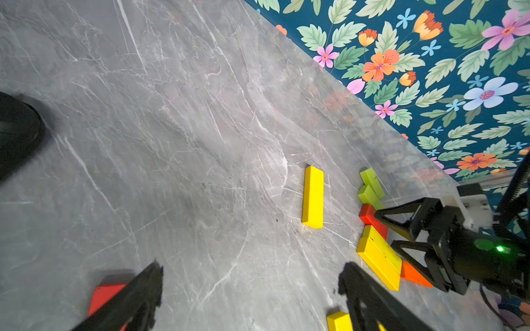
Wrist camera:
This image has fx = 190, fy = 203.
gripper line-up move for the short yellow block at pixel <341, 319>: right: 0.11 meters; down: 0.19 meters
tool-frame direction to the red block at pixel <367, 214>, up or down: down
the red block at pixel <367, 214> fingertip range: 0.32 meters
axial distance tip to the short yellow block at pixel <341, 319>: 0.07 meters
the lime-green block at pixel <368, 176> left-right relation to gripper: right
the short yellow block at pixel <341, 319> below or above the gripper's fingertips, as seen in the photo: below
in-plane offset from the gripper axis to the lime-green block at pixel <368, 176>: right: 0.23 meters; down: 0.10 meters
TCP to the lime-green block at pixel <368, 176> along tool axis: 0.27 meters
